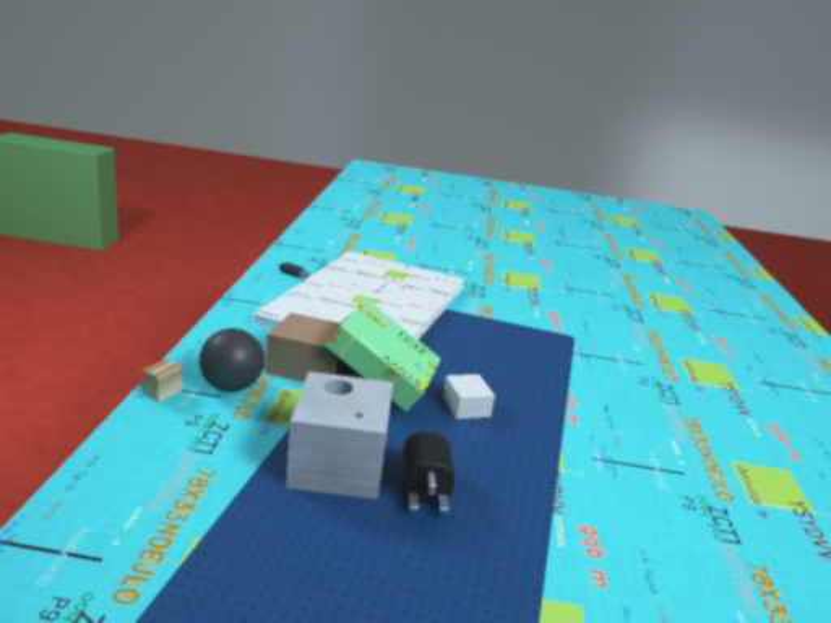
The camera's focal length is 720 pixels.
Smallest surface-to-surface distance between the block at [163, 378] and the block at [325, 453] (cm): 12 centimeters
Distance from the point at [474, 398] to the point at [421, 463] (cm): 14 centimeters
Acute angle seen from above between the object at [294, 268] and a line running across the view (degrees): 28 deg
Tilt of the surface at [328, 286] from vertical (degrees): 90 deg
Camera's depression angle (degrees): 24 deg
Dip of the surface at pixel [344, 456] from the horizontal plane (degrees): 90 deg
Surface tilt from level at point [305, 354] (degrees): 90 deg
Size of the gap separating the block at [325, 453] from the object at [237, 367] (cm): 7 centimeters
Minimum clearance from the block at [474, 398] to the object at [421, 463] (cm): 8 centimeters
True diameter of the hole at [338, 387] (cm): 2 centimeters
